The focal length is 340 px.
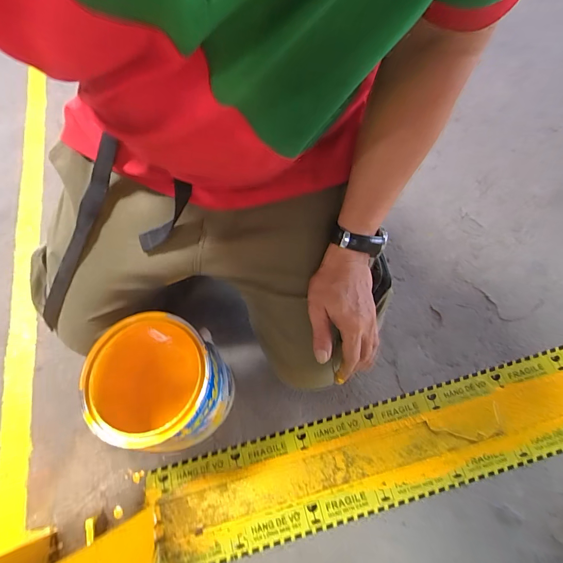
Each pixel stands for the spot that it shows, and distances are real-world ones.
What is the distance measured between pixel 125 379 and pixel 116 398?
3.2cm

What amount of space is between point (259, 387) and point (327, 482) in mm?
181

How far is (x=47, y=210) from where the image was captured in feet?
2.493

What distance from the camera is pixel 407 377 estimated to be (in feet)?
1.929

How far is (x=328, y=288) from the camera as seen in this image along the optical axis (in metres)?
0.394

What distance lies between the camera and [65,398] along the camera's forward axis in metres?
0.587

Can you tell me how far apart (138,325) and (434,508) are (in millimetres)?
511

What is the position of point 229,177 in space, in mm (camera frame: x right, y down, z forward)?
(-56, -112, 364)

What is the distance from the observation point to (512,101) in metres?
0.856

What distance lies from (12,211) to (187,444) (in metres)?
0.681

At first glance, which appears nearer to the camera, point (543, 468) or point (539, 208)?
point (543, 468)

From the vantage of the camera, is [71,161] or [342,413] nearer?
[71,161]

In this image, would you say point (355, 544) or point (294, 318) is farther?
point (355, 544)

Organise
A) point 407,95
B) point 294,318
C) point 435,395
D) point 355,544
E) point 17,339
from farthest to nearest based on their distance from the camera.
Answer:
point 17,339 > point 435,395 > point 355,544 > point 294,318 > point 407,95

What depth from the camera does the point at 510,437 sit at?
1.827ft

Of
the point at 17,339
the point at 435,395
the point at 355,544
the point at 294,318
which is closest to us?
the point at 294,318

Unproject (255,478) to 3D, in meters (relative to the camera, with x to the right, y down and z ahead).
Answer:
(-0.041, 0.308, 0.530)

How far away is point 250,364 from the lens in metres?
0.608

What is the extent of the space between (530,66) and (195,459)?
49.04 inches

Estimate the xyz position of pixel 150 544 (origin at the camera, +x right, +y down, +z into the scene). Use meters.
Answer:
(-0.185, 0.373, 0.480)

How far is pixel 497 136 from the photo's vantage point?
78.5cm

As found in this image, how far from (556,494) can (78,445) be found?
2.499 feet

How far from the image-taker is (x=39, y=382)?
60.1 cm
